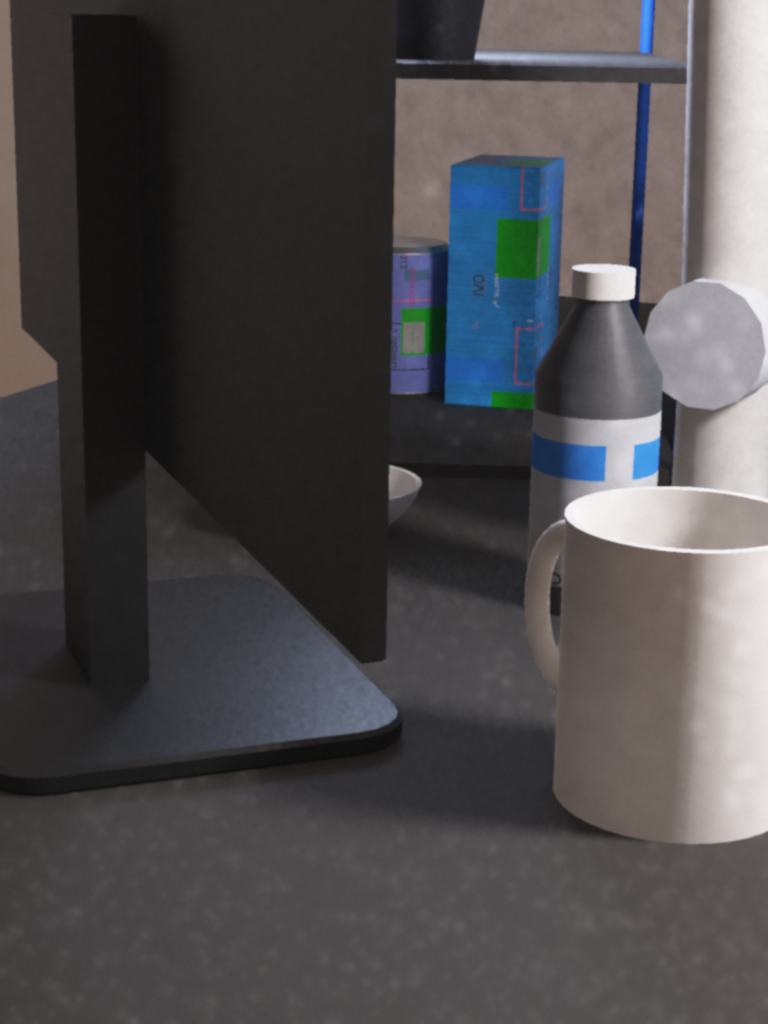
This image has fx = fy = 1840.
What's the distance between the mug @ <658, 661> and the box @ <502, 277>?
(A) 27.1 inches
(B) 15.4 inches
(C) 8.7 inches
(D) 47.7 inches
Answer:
A
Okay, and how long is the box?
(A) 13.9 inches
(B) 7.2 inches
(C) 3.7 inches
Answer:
B
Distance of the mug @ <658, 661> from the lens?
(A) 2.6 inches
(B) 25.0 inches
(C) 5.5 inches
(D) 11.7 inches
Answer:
B
